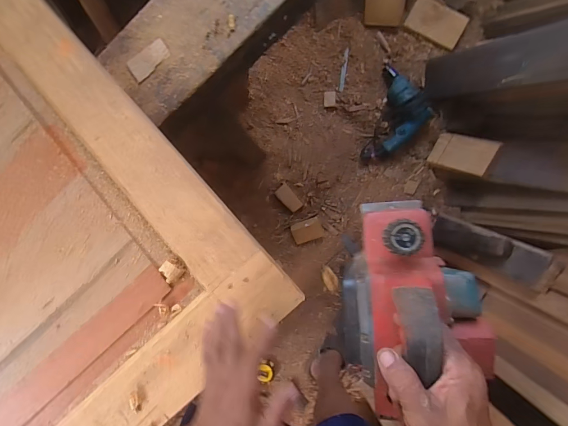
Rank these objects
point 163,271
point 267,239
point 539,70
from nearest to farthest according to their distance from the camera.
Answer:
point 163,271 → point 539,70 → point 267,239

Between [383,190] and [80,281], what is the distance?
0.901 metres

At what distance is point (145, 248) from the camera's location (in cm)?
50.4

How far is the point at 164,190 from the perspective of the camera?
1.634 ft

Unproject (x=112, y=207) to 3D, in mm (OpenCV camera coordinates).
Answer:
(-271, -9, 512)

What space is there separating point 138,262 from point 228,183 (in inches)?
25.81

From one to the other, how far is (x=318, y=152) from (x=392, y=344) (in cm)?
82.2

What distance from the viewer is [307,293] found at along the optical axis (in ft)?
3.730

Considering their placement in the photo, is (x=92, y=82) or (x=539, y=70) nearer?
(x=92, y=82)

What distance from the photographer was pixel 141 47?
22.95 inches

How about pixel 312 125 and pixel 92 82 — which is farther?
pixel 312 125

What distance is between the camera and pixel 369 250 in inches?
17.07

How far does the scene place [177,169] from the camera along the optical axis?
49.7cm

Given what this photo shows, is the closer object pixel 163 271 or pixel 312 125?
pixel 163 271

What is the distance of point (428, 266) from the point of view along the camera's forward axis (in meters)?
0.400

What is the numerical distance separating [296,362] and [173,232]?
31.67 inches

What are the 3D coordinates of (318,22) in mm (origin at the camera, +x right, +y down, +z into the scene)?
(103, -584, 1051)

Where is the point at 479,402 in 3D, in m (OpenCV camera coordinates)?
(0.163, 0.159, 0.300)

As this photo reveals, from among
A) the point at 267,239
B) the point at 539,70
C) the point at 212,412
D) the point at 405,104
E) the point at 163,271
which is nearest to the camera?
the point at 212,412

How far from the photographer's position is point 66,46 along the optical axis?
1.727ft

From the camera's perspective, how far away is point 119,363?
1.627 feet

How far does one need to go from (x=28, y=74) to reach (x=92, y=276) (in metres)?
0.355

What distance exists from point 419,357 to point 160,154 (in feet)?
1.375
